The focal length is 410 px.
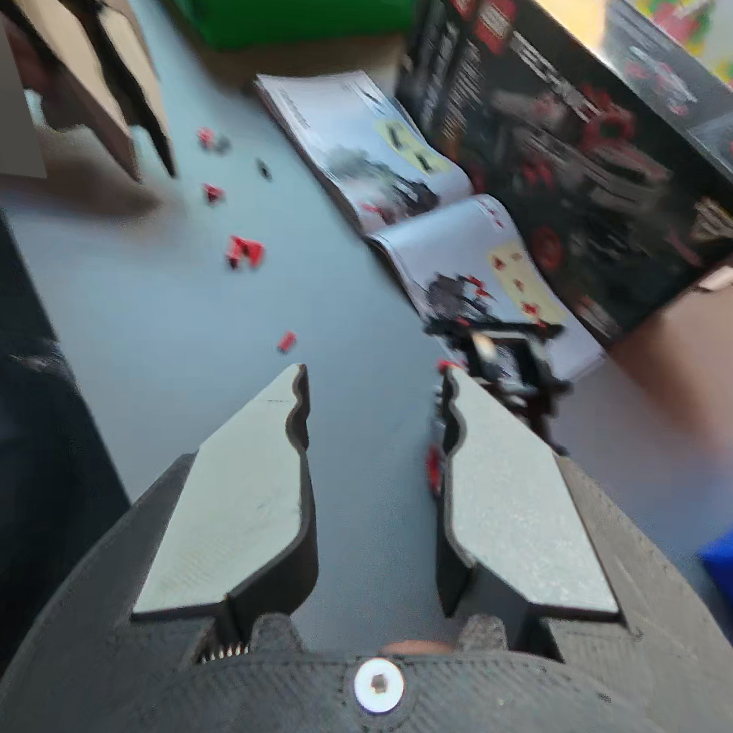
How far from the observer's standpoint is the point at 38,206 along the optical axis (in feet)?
1.049

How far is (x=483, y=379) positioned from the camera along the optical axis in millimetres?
199

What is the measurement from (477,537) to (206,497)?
0.053m

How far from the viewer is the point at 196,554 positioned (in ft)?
0.223

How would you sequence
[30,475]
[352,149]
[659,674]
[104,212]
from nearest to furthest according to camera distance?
[659,674] < [30,475] < [104,212] < [352,149]

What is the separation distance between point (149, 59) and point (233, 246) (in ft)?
0.477

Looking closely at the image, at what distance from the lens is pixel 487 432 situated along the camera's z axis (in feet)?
0.323

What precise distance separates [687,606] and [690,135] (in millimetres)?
304

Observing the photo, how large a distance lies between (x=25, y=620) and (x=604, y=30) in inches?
21.98

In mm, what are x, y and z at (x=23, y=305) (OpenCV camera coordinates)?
(-259, -44, 322)

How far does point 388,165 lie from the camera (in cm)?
39.6

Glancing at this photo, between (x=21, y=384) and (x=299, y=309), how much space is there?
0.195 m

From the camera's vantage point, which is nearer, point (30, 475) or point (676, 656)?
point (676, 656)

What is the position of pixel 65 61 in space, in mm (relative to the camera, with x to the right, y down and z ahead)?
(-181, -181, 272)

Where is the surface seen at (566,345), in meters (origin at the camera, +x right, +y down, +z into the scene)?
(0.172, -0.015, 0.346)

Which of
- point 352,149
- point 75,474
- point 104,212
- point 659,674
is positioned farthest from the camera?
point 352,149

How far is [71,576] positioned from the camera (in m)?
0.066

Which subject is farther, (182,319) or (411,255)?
(411,255)

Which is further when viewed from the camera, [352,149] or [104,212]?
[352,149]

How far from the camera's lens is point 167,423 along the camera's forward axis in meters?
0.259

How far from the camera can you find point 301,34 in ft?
1.550

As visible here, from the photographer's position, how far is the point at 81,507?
29.0cm

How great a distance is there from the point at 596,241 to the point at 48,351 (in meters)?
0.413
